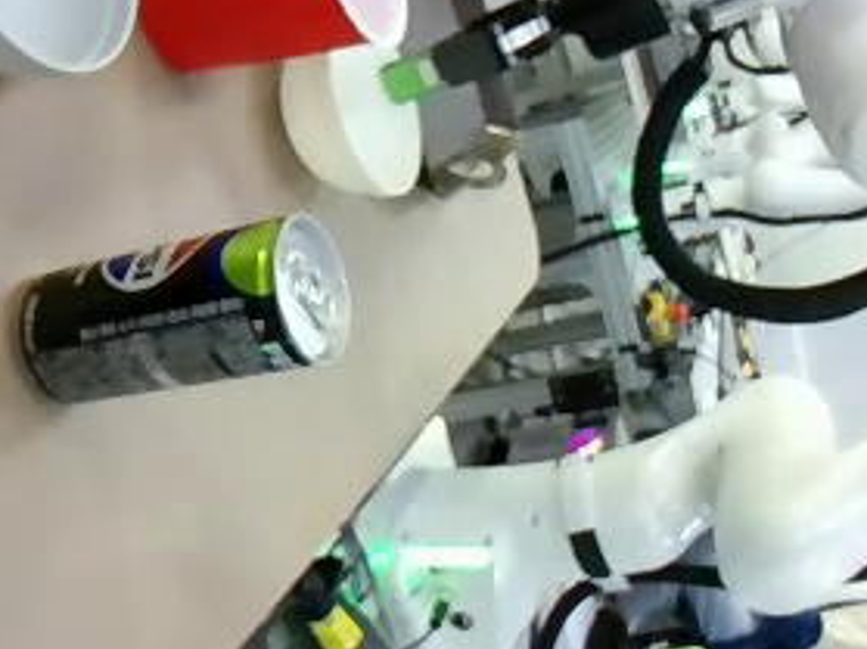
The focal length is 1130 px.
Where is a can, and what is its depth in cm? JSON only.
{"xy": [237, 302], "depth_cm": 37.6}
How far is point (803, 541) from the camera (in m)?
0.853
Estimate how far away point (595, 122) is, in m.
2.937
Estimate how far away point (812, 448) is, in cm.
89.9
